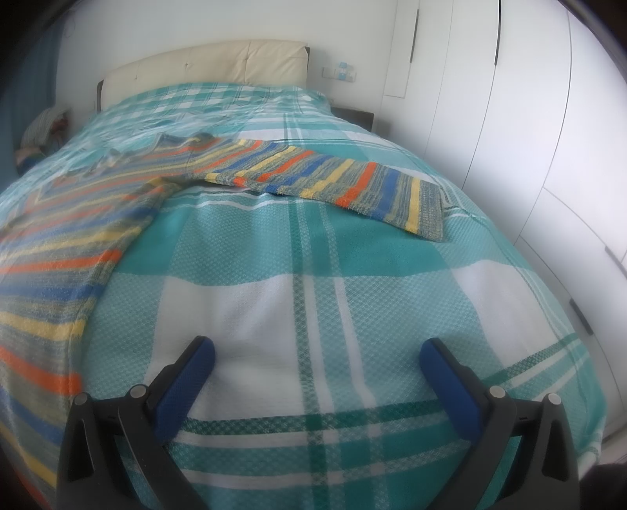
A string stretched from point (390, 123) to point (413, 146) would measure 0.4 m.
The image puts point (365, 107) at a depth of 1.6 m.
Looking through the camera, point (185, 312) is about 0.1 m away.
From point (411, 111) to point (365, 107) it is 0.5 m.
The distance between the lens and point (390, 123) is 1.5 m.
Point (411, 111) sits 1.2 m from the camera.
